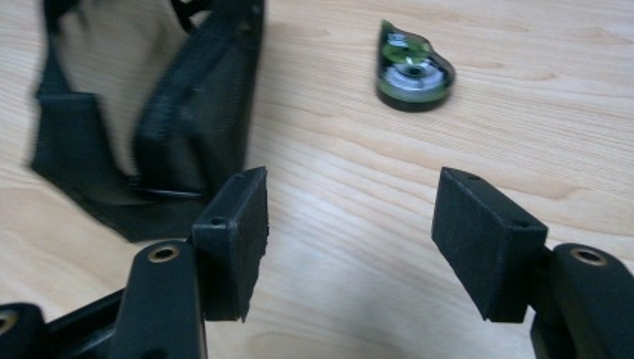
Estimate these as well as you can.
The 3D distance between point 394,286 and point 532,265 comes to 7 cm.
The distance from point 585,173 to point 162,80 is 20 cm.
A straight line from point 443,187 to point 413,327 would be 6 cm long.
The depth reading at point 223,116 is 13 cm.
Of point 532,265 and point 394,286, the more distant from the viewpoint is point 394,286.
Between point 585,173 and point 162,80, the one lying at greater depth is point 585,173.
